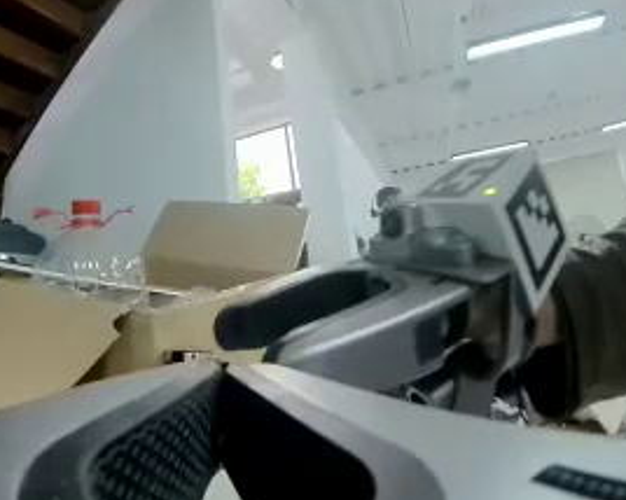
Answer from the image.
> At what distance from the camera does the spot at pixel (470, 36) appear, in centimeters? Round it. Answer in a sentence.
The spot at pixel (470, 36) sits 274 centimeters from the camera.
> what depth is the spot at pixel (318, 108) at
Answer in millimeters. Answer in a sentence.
The spot at pixel (318, 108) lies at roughly 2068 millimeters from the camera.
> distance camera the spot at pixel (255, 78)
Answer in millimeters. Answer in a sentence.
The distance between the lens and the spot at pixel (255, 78) is 2617 millimeters.
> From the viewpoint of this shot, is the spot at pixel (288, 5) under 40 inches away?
no
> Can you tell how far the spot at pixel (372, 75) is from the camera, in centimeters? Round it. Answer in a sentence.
The distance between the lens and the spot at pixel (372, 75) is 333 centimeters.
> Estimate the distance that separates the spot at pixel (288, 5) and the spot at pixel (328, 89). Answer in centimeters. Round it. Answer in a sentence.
As the crow flies, the spot at pixel (288, 5) to the spot at pixel (328, 89) is 59 centimeters.
